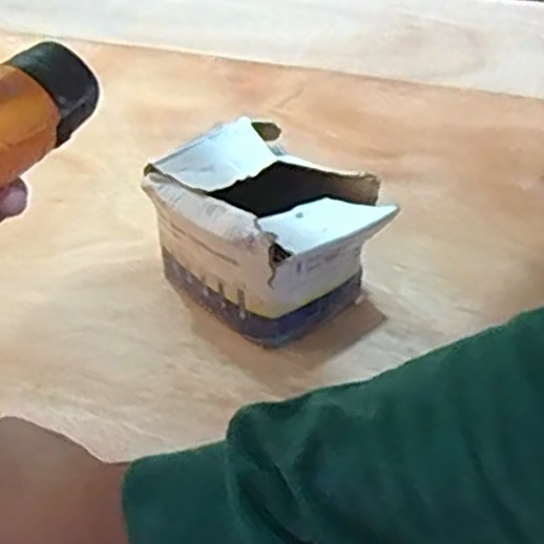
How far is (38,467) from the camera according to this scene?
1.153 ft

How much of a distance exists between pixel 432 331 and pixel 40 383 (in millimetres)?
269

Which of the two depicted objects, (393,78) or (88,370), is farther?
(393,78)

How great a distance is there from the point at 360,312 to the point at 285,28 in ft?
1.669

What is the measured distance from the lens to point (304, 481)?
30.3 cm

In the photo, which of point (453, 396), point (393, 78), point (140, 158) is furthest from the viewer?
point (393, 78)

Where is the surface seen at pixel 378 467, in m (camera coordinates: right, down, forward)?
(0.040, 0.073, 0.297)

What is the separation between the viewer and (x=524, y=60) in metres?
0.834

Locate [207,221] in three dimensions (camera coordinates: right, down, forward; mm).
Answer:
(-41, -33, 500)

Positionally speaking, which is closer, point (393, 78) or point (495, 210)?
point (495, 210)

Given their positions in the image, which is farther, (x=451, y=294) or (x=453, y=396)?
(x=451, y=294)

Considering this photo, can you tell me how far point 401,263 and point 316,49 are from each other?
0.397 metres

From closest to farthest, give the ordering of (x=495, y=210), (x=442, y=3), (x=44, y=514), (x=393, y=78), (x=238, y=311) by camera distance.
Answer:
(x=44, y=514), (x=238, y=311), (x=495, y=210), (x=393, y=78), (x=442, y=3)

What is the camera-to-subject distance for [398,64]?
851 millimetres

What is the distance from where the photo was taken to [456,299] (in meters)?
0.564

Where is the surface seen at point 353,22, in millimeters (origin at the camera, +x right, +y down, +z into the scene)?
(100, -307, 947)

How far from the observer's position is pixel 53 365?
0.539 m

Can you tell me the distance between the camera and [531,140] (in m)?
0.715

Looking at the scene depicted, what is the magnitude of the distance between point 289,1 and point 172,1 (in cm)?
15.6

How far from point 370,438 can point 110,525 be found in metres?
0.118

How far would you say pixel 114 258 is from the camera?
62.7cm

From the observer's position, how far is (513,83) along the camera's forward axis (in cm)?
79.8

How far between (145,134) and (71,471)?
470 millimetres
